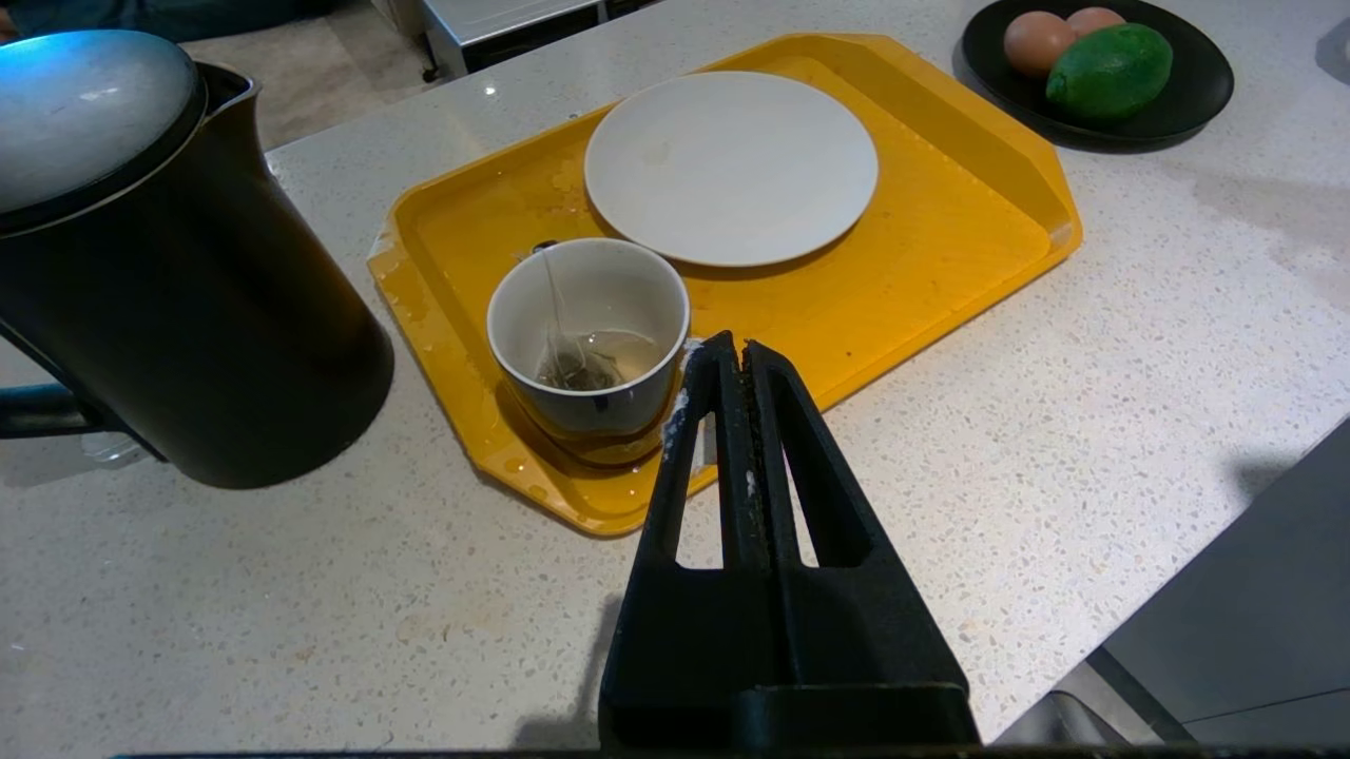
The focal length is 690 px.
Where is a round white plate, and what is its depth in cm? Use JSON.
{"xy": [729, 154], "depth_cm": 49.4}
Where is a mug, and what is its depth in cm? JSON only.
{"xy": [625, 296], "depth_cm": 34.2}
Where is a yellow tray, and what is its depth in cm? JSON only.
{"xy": [967, 228], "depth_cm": 46.4}
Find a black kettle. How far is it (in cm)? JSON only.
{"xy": [185, 309], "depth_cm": 28.1}
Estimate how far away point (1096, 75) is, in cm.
47.7
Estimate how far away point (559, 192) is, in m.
0.485
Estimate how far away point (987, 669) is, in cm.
31.0
